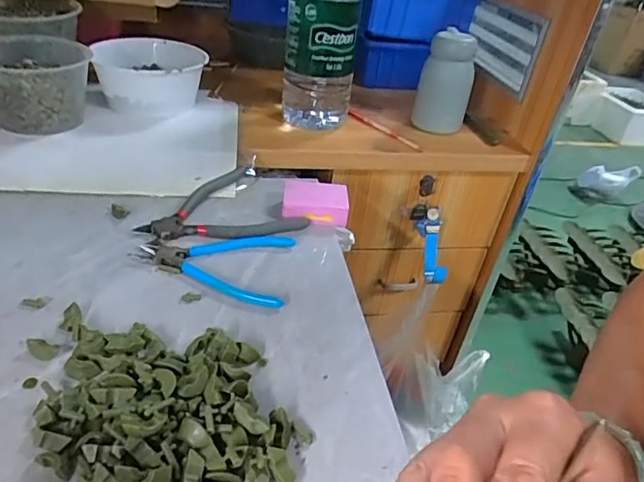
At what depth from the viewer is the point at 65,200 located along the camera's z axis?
560mm

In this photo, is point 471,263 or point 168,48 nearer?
point 168,48

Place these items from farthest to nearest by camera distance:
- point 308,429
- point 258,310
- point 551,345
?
1. point 551,345
2. point 258,310
3. point 308,429

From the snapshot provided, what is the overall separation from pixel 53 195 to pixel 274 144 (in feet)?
0.96

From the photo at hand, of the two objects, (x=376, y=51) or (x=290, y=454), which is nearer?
(x=290, y=454)

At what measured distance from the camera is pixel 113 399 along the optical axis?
0.33m

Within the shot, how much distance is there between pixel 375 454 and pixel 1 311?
0.32 m

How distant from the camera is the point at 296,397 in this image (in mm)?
367

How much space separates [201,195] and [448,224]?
0.43 meters

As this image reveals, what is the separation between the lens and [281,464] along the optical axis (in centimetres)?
31.1

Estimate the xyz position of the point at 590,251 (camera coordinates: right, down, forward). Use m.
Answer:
(0.901, 0.037, 1.719)

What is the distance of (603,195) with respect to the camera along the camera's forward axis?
2.34 m

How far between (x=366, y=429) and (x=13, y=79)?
0.57m

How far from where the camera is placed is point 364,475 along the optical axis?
12.69 inches

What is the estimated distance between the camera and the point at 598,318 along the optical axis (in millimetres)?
1391

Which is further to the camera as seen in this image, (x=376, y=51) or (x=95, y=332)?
(x=376, y=51)

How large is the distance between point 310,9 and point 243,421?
0.57m

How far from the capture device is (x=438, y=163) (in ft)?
2.48

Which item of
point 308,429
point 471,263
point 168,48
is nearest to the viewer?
point 308,429

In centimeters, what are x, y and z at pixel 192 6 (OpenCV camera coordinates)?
(-29.8, -53.9, 116.8)

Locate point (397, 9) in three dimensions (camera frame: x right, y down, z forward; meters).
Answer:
(0.138, -0.426, 0.946)

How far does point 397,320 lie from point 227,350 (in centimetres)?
60.0

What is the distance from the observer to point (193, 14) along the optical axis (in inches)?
46.40
